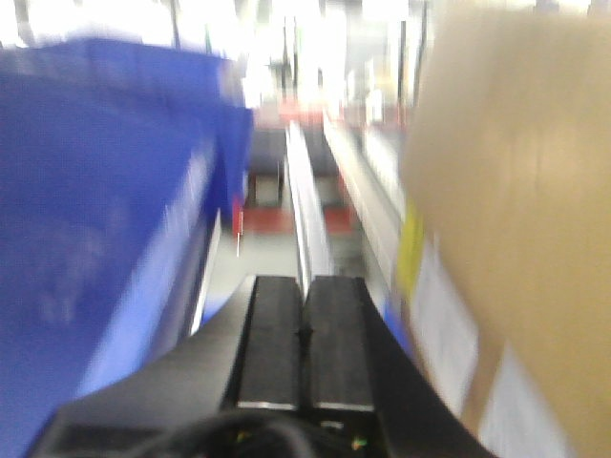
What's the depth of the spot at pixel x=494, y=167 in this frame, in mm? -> Approximately 269 millimetres.
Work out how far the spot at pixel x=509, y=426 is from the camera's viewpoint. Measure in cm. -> Its depth is about 25.9 centimetres.
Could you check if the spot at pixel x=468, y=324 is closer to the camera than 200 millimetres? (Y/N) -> N
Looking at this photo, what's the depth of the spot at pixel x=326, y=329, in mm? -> I'd say 93 millimetres.
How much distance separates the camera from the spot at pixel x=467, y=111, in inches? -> Approximately 12.2 inches.
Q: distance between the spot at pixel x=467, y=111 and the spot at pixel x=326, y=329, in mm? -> My estimate is 257 millimetres.
